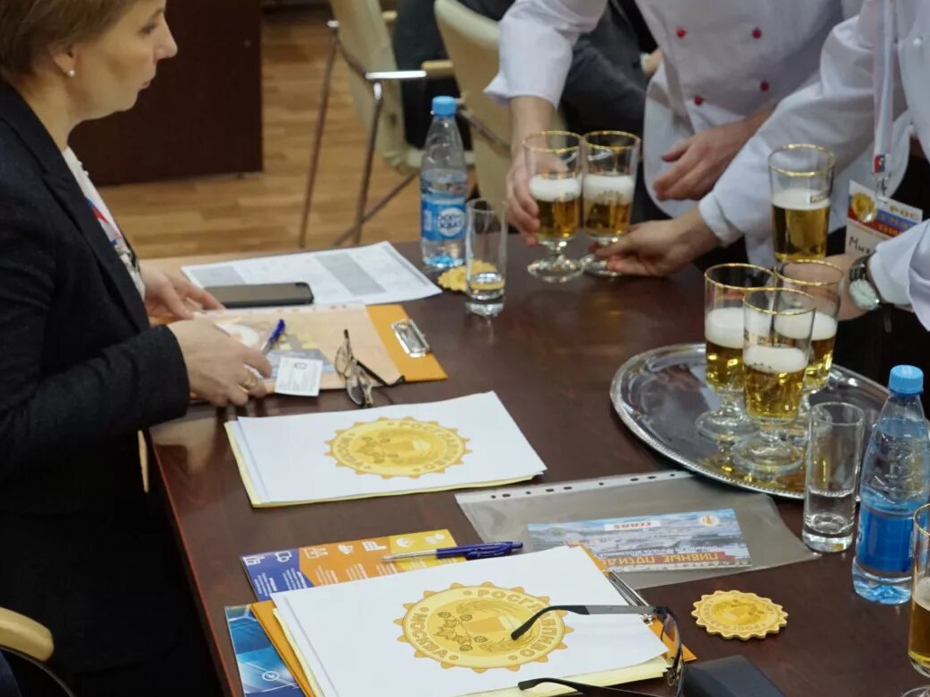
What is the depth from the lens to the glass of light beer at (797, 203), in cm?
196.1
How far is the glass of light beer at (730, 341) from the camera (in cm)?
175.4
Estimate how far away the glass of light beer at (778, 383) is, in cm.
166.8
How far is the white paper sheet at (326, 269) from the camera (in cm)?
225.2
